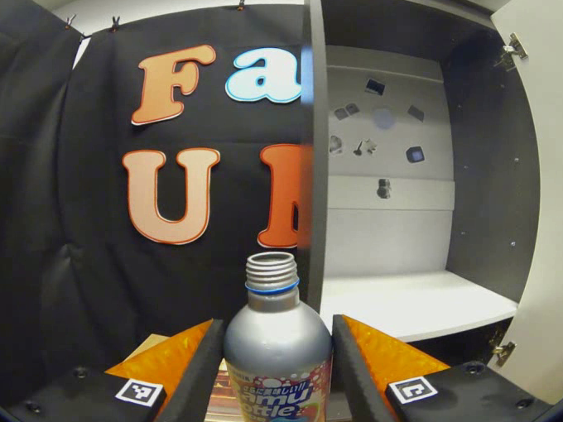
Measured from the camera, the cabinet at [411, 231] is 55.7 centimeters away.
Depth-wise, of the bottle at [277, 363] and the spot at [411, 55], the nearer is the bottle at [277, 363].
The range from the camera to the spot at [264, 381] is 10.9 centimeters.
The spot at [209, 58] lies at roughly 75.5 centimeters from the camera.
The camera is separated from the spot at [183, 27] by 75.8 centimeters.
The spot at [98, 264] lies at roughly 78.7 centimeters from the camera.
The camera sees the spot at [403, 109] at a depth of 55.1 centimeters.
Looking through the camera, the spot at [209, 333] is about 12.4 centimeters away.
